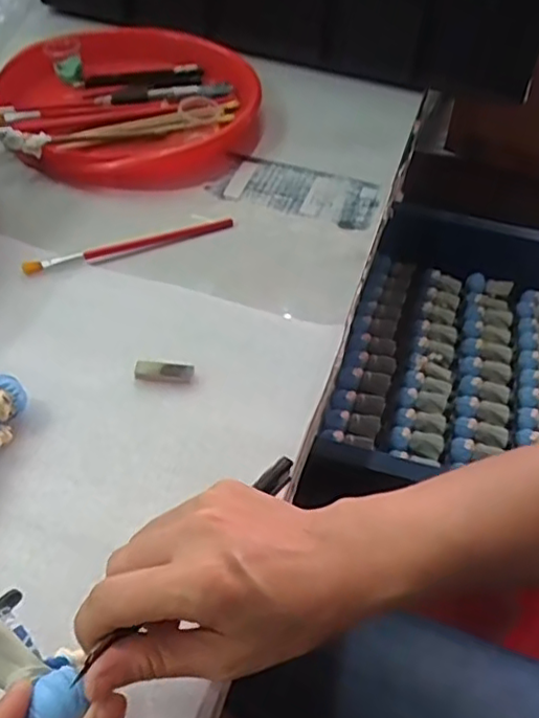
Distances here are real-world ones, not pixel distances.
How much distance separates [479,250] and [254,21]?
406 mm

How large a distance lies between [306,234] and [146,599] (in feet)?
1.199

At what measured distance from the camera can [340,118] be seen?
0.728 m

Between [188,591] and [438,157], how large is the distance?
1.403m

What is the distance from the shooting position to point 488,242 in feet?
2.720

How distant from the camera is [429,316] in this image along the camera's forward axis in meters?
0.802

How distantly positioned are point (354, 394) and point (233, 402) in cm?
32.4

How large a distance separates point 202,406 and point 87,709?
192 millimetres

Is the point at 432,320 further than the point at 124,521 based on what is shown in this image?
Yes

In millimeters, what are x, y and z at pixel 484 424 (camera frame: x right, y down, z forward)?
(227, 69, 690)

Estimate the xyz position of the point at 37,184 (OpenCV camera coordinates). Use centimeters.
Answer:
(-20.5, -15.4, 58.3)

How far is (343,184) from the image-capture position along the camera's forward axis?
1.939 ft

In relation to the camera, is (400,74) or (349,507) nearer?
(349,507)

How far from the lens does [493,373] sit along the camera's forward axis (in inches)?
29.27

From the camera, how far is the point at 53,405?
406 mm

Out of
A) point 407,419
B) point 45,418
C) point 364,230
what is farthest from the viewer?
point 407,419

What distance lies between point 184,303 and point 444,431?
1.101 ft

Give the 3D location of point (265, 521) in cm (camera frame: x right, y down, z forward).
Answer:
(-0.2, 6.8, 27.1)

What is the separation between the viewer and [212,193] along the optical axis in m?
0.578

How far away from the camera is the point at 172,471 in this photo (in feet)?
1.224

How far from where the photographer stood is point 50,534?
0.345m

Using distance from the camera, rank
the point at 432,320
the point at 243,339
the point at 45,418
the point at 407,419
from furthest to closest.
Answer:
the point at 432,320, the point at 407,419, the point at 243,339, the point at 45,418

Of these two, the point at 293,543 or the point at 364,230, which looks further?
the point at 364,230
